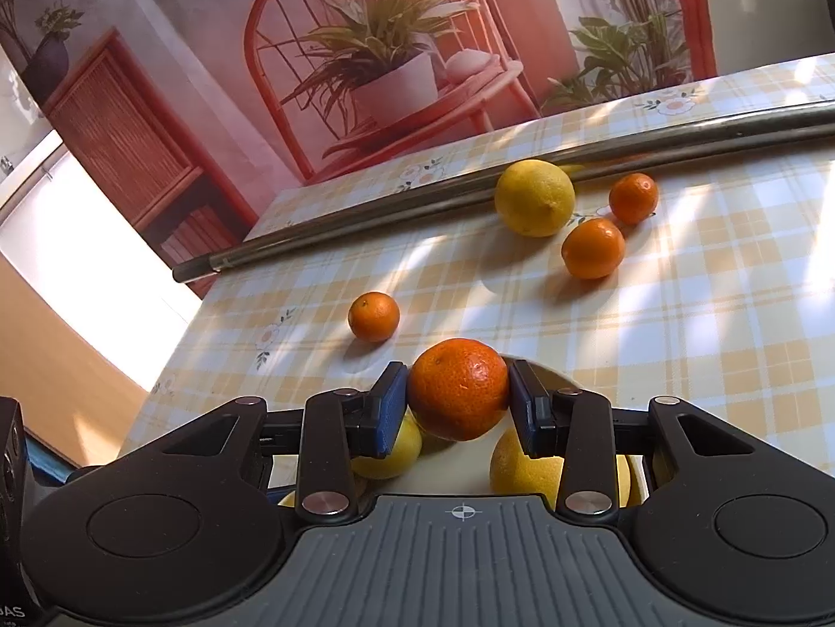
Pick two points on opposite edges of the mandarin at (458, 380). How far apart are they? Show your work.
True size ≈ 3.2 cm
Edges: (458, 338), (458, 441)
Apparent size = 441 − 338 = 103 px
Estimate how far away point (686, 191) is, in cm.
28.8
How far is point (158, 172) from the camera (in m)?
0.608
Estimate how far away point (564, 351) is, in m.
0.249
